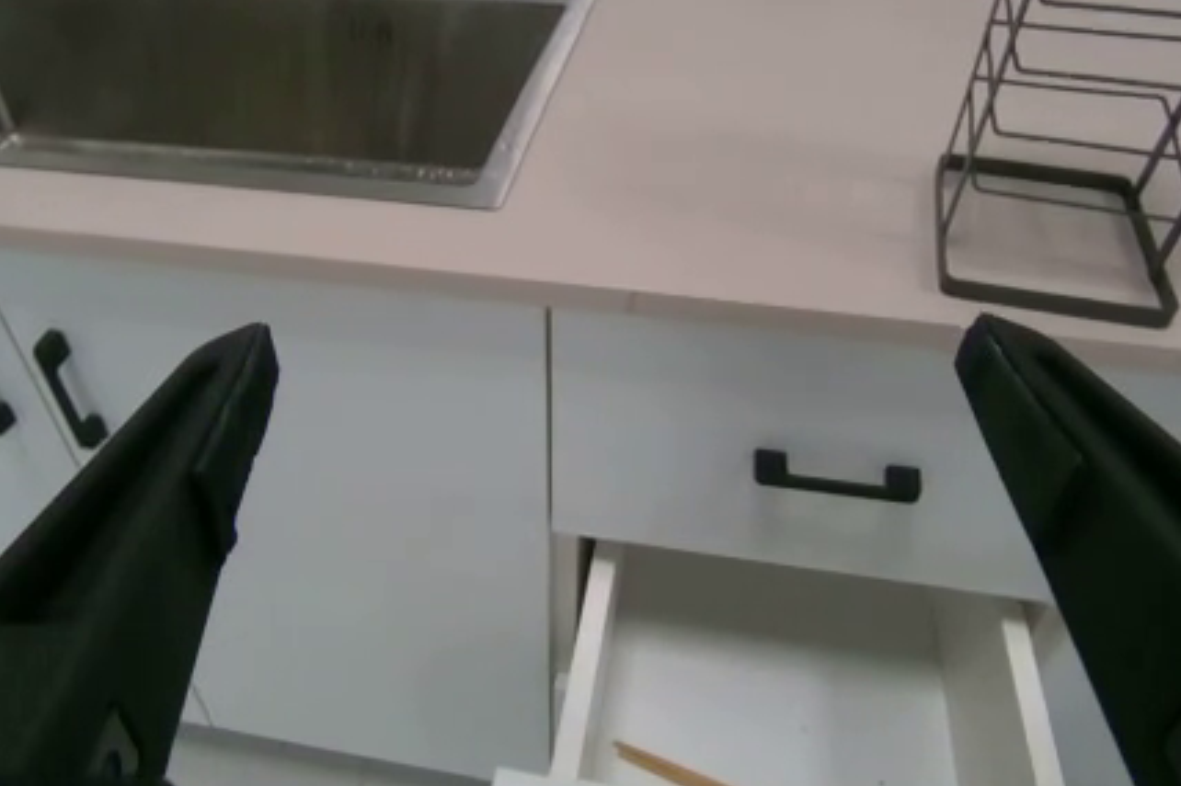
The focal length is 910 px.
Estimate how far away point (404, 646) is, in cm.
78.5
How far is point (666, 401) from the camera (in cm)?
55.0
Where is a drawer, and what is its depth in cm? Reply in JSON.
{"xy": [829, 688], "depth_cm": 75.2}
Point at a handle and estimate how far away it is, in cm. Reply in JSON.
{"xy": [903, 481], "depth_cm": 55.0}
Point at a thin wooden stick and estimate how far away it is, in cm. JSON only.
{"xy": [658, 765], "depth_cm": 70.6}
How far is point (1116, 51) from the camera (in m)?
0.765
